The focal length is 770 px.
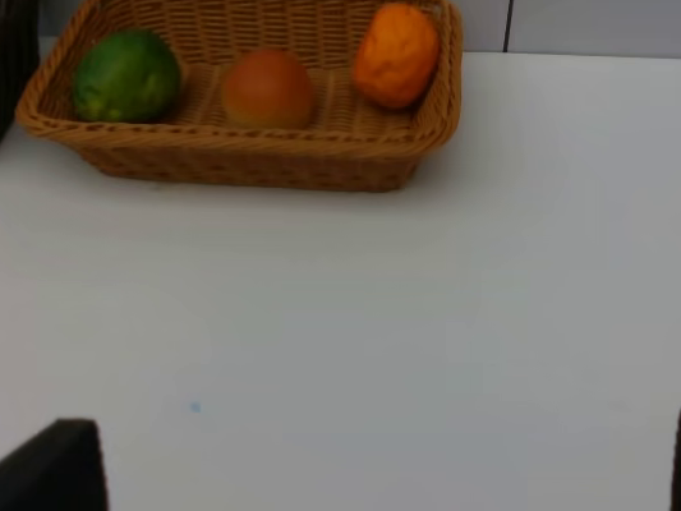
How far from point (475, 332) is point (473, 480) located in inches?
3.86

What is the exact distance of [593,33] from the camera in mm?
660

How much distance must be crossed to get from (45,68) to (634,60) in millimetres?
480

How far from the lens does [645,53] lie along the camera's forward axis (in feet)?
2.193

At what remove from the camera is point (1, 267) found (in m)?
0.523

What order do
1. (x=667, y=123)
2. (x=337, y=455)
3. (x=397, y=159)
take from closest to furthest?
(x=337, y=455)
(x=397, y=159)
(x=667, y=123)

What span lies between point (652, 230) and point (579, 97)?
160 millimetres

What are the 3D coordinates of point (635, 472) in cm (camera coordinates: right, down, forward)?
(15.4, 11.3, 40.0)

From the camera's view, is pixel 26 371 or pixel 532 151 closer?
pixel 26 371

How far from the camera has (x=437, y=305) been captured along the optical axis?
0.484 m

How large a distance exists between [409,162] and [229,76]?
161 mm

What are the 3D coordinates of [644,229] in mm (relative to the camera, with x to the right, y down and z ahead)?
(208, -18, 523)

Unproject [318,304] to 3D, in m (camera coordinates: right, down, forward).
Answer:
(-0.014, 0.031, 0.488)

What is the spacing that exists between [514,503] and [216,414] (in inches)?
6.60

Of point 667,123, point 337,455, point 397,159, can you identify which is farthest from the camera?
point 667,123

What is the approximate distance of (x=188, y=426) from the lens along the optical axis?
0.431m

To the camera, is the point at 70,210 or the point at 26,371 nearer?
the point at 26,371

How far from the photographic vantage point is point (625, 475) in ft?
1.308

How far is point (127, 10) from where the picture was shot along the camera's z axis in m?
0.650

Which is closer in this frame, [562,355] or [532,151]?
[562,355]

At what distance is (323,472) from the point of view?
408mm

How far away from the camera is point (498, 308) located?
0.480 meters

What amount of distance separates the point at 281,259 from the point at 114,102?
17.0cm
